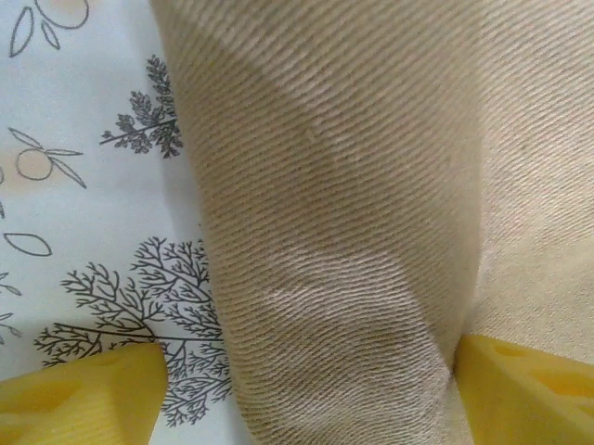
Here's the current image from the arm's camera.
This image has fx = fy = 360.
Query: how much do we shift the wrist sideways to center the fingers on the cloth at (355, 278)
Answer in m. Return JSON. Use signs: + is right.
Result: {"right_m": 0.010}
